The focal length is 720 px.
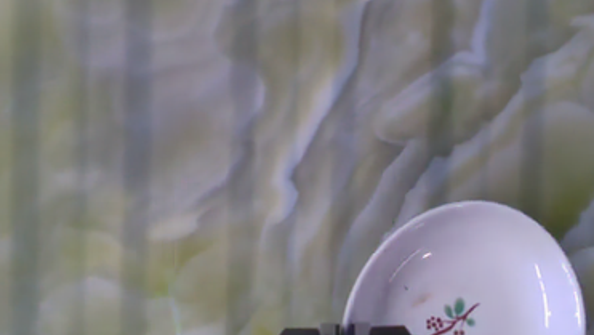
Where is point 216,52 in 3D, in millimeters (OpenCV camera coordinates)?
(-31, -45, 283)

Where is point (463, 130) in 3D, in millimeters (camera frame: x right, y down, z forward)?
(68, -15, 292)

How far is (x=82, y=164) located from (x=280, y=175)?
7.5 cm

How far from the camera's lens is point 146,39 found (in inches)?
11.06

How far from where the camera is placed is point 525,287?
276mm

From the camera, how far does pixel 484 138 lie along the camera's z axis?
0.293 metres

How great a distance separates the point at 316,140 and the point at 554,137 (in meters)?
0.100

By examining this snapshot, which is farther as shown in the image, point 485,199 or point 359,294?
point 485,199

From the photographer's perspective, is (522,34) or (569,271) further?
(522,34)

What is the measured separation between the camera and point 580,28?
0.292 m

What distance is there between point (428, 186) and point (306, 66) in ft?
0.228

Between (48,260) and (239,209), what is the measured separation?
73 millimetres

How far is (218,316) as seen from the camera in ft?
0.954

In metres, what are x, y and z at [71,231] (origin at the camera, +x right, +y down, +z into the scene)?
(-0.085, 0.024, 0.284)

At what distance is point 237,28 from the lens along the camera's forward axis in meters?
0.283

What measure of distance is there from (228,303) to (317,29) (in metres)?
0.114

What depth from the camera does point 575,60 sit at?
0.293 metres

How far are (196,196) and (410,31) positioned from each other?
0.353ft

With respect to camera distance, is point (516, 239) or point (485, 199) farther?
point (485, 199)

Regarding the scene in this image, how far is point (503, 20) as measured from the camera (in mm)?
290

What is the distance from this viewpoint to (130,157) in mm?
284
